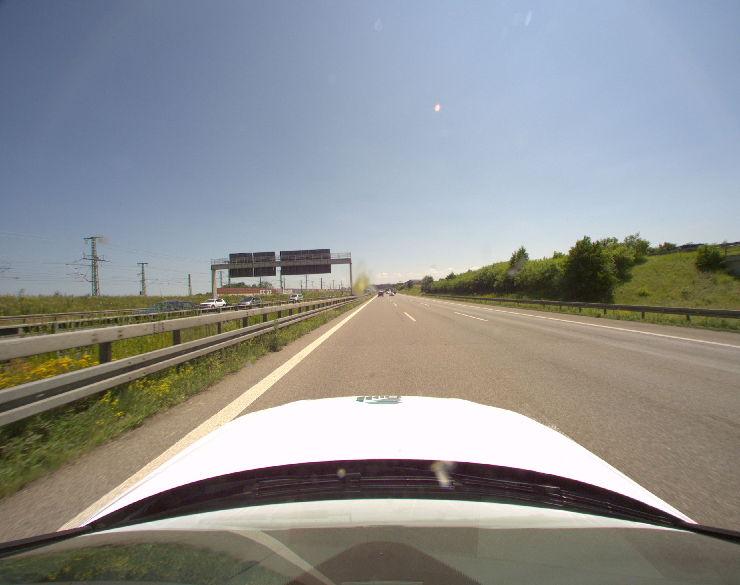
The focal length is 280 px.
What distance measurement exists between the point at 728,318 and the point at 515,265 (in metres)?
35.9

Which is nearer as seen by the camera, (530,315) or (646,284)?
(530,315)

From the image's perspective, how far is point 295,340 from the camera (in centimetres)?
922

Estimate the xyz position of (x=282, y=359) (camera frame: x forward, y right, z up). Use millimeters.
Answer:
(6560, -2197, -1604)

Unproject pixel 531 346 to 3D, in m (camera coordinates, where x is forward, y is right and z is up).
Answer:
(7.80, 4.40, -1.53)

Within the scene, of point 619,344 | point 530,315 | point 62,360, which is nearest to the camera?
point 62,360

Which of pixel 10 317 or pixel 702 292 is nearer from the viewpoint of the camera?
pixel 10 317

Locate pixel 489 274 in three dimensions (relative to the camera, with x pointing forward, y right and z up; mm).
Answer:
(56020, 23143, 3350)

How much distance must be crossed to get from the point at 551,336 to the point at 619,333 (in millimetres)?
2859

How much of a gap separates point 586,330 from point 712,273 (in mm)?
33379

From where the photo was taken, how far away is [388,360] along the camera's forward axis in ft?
20.9

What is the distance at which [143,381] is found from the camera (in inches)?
158

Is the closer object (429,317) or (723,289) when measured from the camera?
(429,317)

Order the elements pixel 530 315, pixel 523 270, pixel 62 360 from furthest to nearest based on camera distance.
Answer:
pixel 523 270
pixel 530 315
pixel 62 360

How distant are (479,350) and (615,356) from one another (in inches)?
117

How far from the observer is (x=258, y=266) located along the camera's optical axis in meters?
48.2

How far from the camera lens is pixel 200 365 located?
4.91 m

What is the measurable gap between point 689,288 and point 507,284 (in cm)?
2037

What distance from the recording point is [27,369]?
376cm

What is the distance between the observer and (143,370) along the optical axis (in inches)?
153

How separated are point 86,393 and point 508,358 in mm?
7154

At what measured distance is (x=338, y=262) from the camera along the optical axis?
48.0 meters

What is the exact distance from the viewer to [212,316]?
589 centimetres
